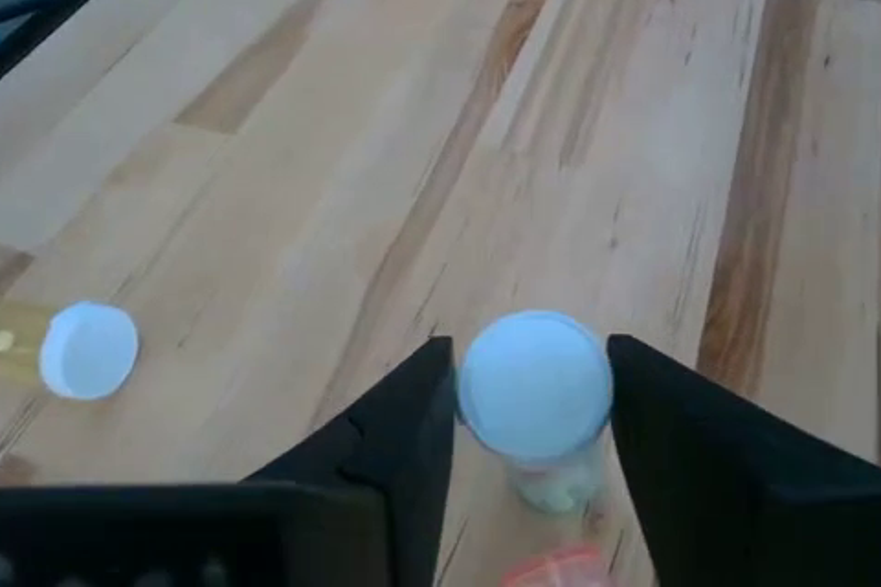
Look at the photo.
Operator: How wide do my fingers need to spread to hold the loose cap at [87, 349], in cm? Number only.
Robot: 2.5
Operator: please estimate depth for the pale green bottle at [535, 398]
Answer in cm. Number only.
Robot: 10.0
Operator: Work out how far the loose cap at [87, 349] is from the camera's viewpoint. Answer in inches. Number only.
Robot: 6.4
